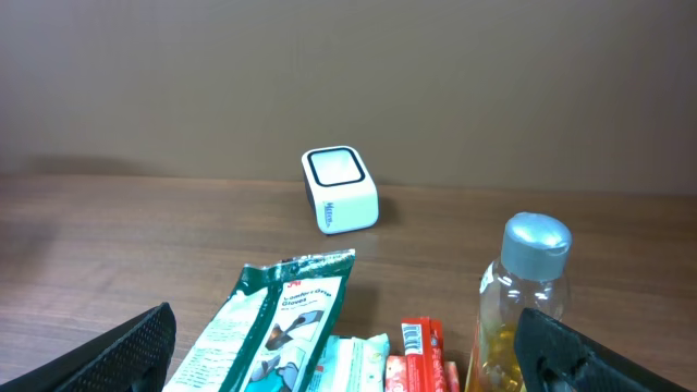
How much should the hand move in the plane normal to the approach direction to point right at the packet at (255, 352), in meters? Go 0.075 meters left and 0.170 meters down.
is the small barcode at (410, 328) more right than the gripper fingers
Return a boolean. true
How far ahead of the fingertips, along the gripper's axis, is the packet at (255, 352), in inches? 5.5 inches in the pointing direction.
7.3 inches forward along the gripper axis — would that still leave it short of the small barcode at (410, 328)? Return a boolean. false
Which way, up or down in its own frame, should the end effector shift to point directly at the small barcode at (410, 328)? Go down.
